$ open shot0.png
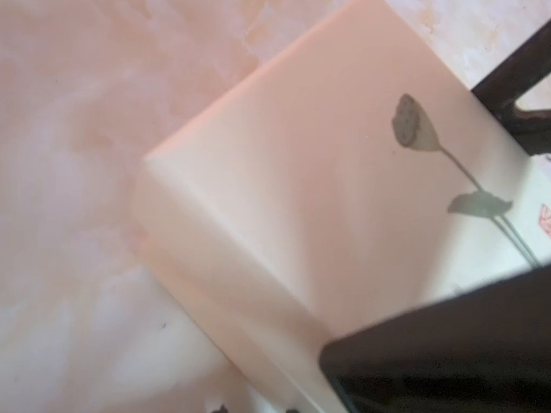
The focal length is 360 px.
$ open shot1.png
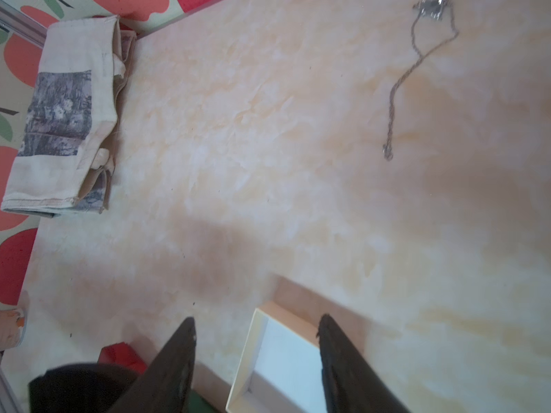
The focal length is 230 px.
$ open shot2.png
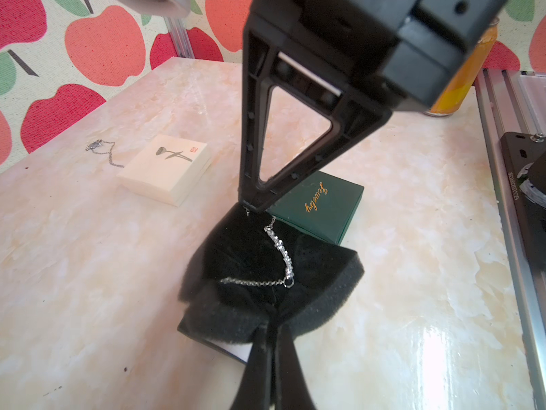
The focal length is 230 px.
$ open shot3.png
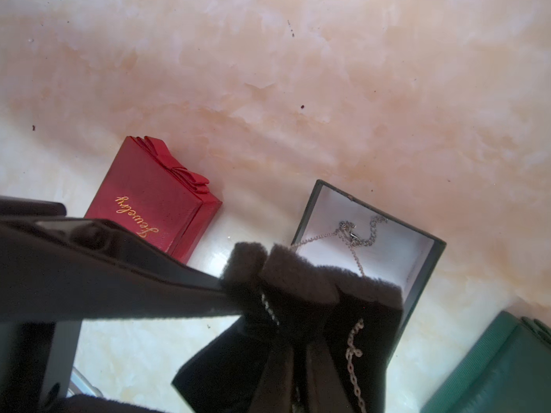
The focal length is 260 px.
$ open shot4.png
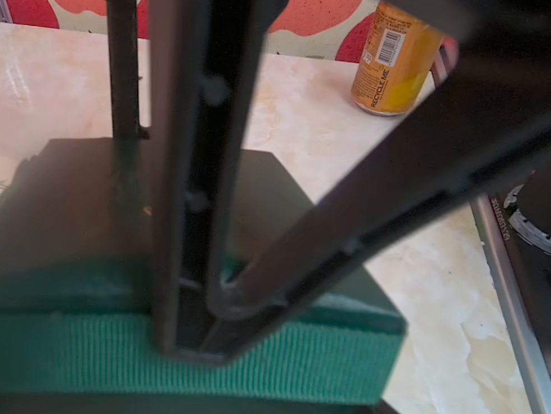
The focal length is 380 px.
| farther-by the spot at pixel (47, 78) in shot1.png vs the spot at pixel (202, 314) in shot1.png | 15.0 cm |
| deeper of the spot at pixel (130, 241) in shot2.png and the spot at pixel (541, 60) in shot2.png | the spot at pixel (541, 60) in shot2.png |
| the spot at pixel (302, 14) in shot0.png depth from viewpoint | 16.9 cm |
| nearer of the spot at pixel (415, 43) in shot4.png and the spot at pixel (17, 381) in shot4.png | the spot at pixel (17, 381) in shot4.png |
